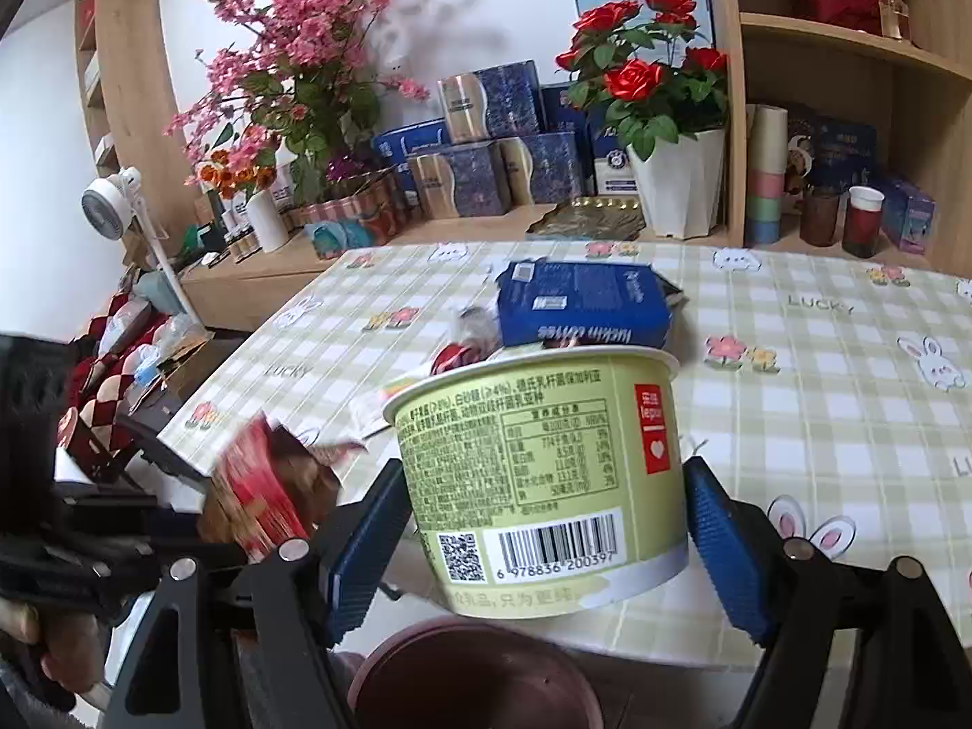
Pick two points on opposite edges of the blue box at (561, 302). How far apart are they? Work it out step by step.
Actual span: about 14.8 cm
Endpoints: (497, 302), (666, 304)
Apparent span = sqrt((666 - 497)^2 + (304 - 302)^2) = 169 px
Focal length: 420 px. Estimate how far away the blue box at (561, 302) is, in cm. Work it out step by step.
Depth = focal length * actual span / apparent span = 420 * 14.8 / 169 = 36.8 cm
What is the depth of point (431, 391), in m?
0.09
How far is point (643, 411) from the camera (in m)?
0.09
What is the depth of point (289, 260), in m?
0.99
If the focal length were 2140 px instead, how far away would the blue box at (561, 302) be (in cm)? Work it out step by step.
Depth = focal length * actual span / apparent span = 2140 * 14.8 / 169 = 187.4 cm
